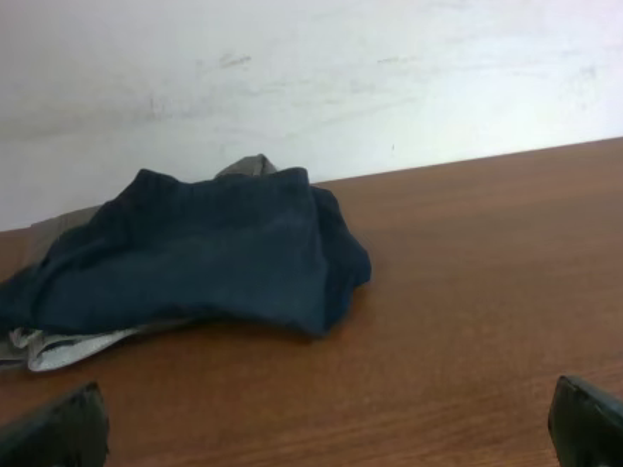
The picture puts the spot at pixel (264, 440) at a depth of 287 mm.
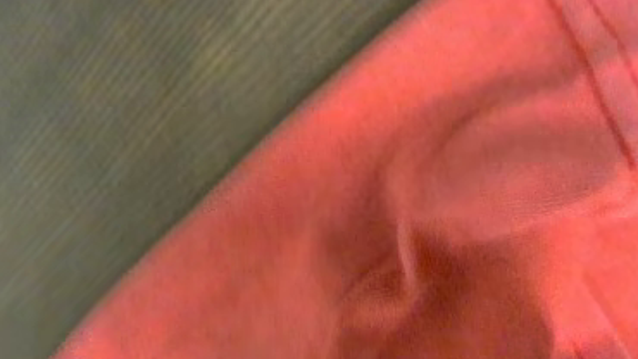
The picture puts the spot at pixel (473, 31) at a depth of 118 mm.
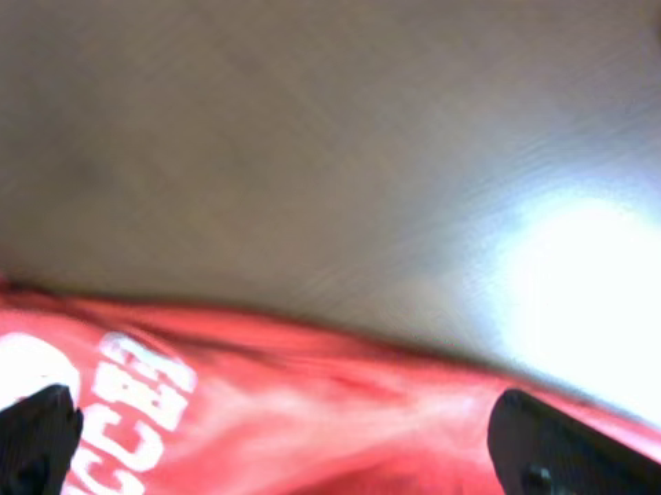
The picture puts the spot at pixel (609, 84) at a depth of 252 mm.
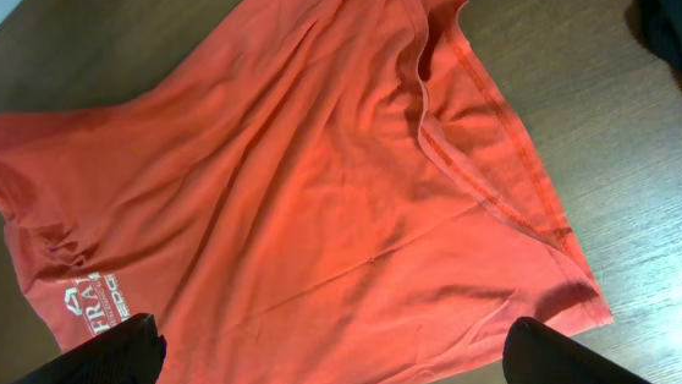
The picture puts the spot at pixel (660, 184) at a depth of 339 mm.
